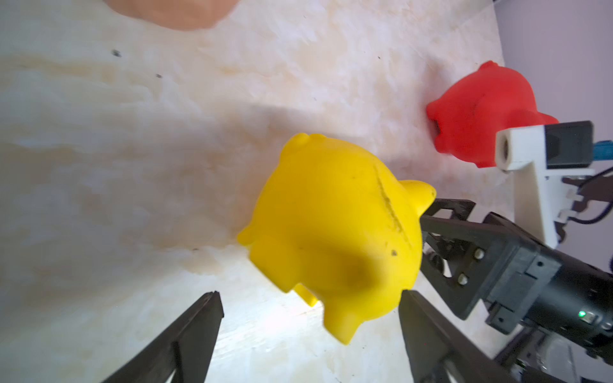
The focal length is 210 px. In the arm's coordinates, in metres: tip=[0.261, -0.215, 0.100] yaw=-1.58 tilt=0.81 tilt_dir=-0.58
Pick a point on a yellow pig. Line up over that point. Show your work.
Yellow pig: at (333, 232)
Where the gripper would land: (254, 270)
Error right in the image ≈ 0.012 m
Error up in the image ≈ 0.029 m
Image right, in the arm's axes = (cos(yaw), sin(yaw)) = (cos(-1.58), sin(-1.58)) = (-0.009, -1.000)
Image up, in the arm's axes = (-sin(yaw), cos(yaw)) = (1.000, -0.009)
Move = error right · image right + error up · image up = 0.012 · (-0.009, -1.000) + 0.029 · (1.000, -0.009) = (0.029, -0.012) m
Target = tip + move = (0.261, -0.215) + (0.029, -0.012) = (0.290, -0.227) m
Distance to move = √(0.029² + (-0.012)²) = 0.031 m
Already lined up (within 0.02 m)? 0.031 ≥ 0.02, so no
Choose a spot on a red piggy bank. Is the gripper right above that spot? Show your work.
Red piggy bank: at (488, 102)
Where the gripper would land: (254, 270)
Error right in the image ≈ 0.247 m
Error up in the image ≈ 0.165 m
Image right, in the arm's axes = (cos(yaw), sin(yaw)) = (cos(-1.58), sin(-1.58)) = (-0.009, -1.000)
Image up, in the arm's axes = (-sin(yaw), cos(yaw)) = (1.000, -0.009)
Move = error right · image right + error up · image up = 0.247 · (-0.009, -1.000) + 0.165 · (1.000, -0.009) = (0.163, -0.248) m
Target = tip + move = (0.261, -0.215) + (0.163, -0.248) = (0.424, -0.463) m
Distance to move = √(0.163² + (-0.248)²) = 0.297 m
Lined up (within 0.02 m)? 0.297 ≥ 0.02, so no
